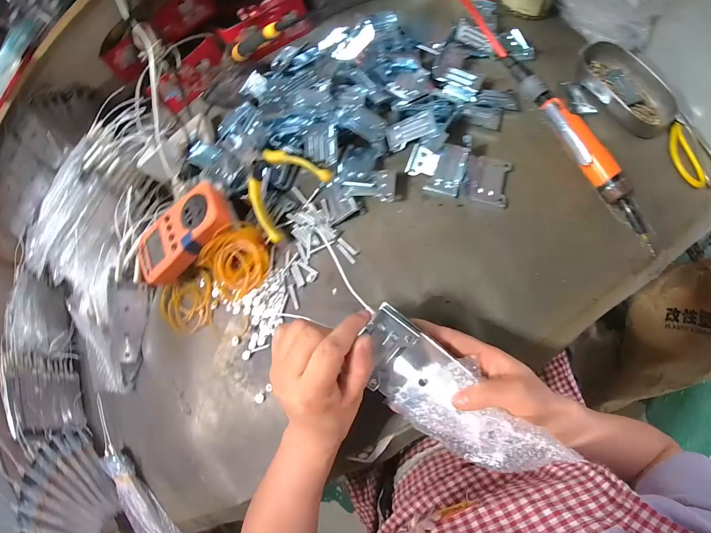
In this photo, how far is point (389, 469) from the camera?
1.258 feet

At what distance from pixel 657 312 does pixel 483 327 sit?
0.934 meters

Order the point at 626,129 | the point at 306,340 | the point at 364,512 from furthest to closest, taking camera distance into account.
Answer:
the point at 364,512 > the point at 626,129 > the point at 306,340

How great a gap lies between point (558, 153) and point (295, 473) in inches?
16.97

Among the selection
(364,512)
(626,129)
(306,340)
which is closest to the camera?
(306,340)

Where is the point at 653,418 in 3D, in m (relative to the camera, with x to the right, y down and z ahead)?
(1.064, 0.557, 0.772)

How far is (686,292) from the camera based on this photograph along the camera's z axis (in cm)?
69.8

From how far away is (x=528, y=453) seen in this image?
0.678 ft

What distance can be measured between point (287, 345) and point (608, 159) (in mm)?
373

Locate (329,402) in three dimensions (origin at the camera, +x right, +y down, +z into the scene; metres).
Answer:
(-0.021, 0.093, 0.221)

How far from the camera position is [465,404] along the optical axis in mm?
228

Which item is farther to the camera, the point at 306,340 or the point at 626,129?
the point at 626,129

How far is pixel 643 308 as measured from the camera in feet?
2.615

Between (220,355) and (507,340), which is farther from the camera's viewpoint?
(220,355)

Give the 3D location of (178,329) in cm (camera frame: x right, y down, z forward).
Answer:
(-22.3, 7.2, 37.5)

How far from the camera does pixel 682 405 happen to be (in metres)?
0.734

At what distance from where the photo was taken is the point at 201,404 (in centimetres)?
35.5

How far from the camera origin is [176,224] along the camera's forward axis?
0.347 metres

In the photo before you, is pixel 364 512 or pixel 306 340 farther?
pixel 364 512

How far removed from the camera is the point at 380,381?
10.05 inches

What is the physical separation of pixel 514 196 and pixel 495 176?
3.0 cm

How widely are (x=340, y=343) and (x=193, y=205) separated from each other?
0.806 feet

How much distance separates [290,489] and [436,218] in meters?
0.300
